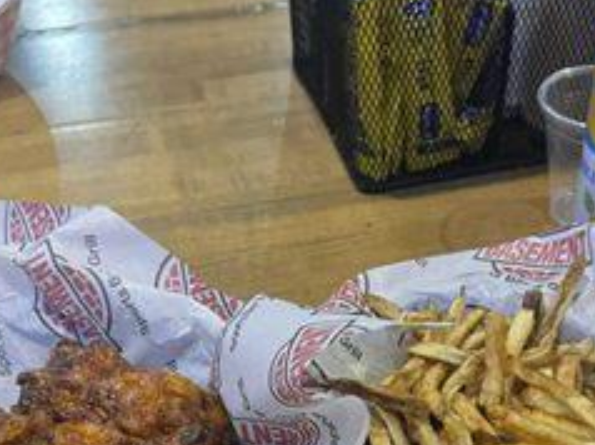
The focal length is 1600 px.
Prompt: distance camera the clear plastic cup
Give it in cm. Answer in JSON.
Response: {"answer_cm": 63.2}

